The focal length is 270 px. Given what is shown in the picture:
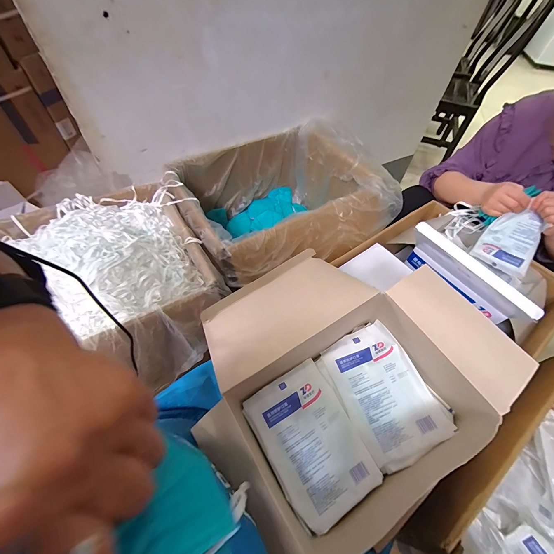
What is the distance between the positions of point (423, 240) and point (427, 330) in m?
0.45

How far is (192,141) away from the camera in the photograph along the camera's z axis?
1.08 metres

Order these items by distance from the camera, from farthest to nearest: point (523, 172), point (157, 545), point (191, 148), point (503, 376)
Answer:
point (191, 148)
point (523, 172)
point (503, 376)
point (157, 545)

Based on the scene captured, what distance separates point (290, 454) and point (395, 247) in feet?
2.47

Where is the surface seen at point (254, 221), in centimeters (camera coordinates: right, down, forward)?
(-9.2, -23.1, 113.1)

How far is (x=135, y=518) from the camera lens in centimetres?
15.4

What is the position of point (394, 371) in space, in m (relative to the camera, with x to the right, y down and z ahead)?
(0.188, 0.151, 0.436)

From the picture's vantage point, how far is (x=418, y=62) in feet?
3.98

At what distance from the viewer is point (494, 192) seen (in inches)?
25.40

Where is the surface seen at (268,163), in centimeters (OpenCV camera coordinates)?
(-3.4, -44.7, 107.3)

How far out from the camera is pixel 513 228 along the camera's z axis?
66.4 centimetres

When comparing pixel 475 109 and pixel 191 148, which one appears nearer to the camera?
pixel 191 148

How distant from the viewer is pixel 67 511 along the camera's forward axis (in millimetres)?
120

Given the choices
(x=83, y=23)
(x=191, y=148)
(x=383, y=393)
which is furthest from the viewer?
(x=191, y=148)

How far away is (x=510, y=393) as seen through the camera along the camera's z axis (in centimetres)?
31.0

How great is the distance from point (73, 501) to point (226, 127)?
3.992 ft

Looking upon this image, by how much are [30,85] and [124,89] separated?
1085 mm

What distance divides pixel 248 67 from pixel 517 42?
1684 millimetres

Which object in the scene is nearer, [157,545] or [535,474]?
[157,545]

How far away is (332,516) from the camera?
361 millimetres

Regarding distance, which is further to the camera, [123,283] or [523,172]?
[523,172]

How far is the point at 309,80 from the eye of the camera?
1.09 metres

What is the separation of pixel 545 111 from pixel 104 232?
3.656 ft
